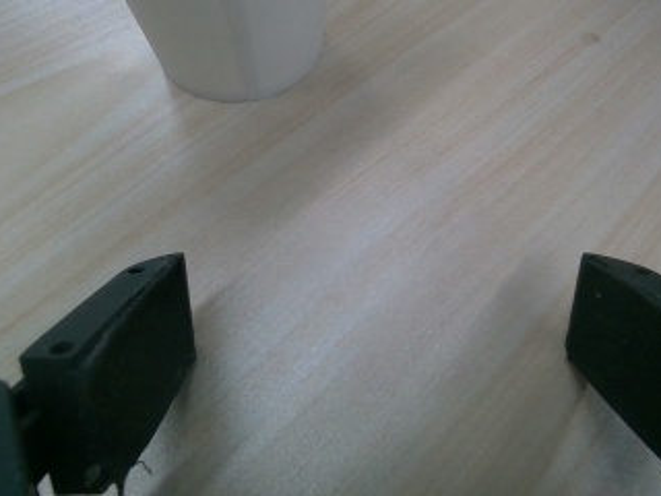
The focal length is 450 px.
Is pixel column 401, row 453 farther from the camera than pixel column 201, row 180?
(A) No
(B) Yes
Answer: (A) No
